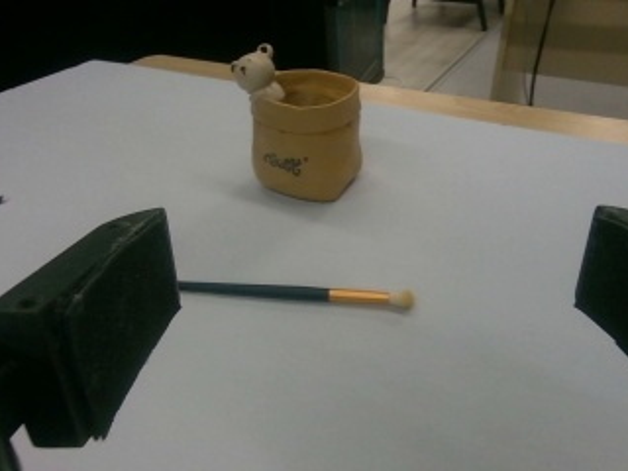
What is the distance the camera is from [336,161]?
0.305m

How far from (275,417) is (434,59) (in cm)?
273.2

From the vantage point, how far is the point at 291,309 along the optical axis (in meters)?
0.245

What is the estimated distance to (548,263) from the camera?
0.248 meters

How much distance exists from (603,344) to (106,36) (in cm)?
153.6

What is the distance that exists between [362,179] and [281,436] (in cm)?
21.3

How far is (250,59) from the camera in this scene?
0.282m

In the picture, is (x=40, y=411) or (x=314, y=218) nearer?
(x=40, y=411)

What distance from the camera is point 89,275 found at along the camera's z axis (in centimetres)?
6.9

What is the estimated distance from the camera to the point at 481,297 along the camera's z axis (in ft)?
0.771

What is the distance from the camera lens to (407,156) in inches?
14.42

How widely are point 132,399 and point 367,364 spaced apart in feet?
0.380

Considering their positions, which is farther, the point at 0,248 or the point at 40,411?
the point at 0,248

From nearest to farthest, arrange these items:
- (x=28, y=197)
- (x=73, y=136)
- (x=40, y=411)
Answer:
(x=40, y=411), (x=28, y=197), (x=73, y=136)

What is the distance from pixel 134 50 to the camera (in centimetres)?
143.4

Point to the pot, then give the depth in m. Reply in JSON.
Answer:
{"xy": [307, 138], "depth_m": 0.289}

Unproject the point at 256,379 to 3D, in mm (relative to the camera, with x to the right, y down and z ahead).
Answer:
(-28, 71, 213)

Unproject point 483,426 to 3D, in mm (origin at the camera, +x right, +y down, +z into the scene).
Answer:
(74, 83, 179)
